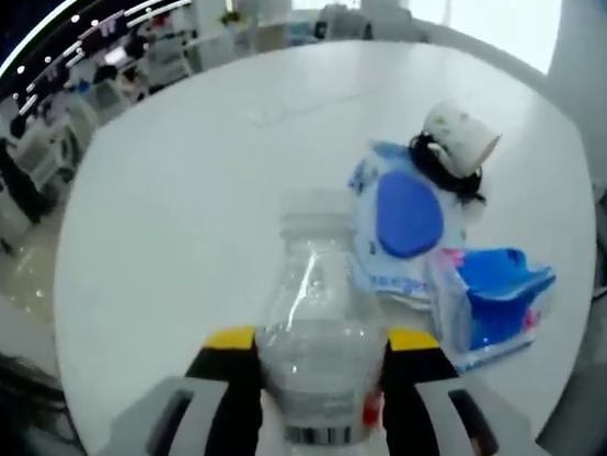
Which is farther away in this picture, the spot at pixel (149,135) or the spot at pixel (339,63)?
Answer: I think the spot at pixel (339,63).
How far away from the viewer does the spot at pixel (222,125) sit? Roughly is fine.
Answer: Its depth is about 369 millimeters.
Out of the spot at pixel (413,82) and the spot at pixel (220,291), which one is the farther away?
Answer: That would be the spot at pixel (413,82).
